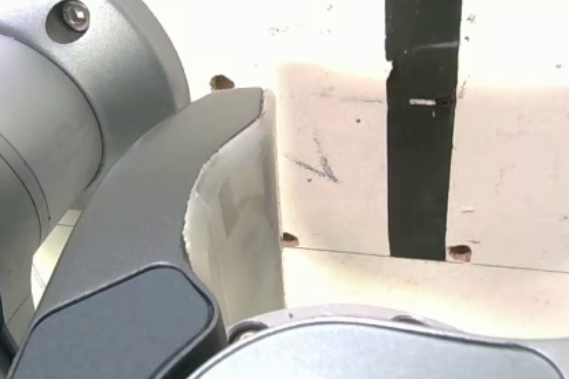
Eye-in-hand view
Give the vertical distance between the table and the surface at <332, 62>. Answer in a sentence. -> Its height is 0.00 metres.
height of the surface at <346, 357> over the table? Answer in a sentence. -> Its height is 0.11 metres.
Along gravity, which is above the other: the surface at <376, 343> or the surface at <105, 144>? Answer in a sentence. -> The surface at <376, 343> is higher.
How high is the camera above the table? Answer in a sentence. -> The camera is at 0.14 metres.
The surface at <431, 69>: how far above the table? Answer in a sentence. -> Its height is 0.00 metres.
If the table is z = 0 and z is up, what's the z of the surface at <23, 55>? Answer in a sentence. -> Its height is 0.03 metres.
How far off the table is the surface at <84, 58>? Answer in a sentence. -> It's 0.02 metres up.
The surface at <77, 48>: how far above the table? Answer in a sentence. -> It's 0.02 metres up.
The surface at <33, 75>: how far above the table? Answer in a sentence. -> Its height is 0.03 metres.
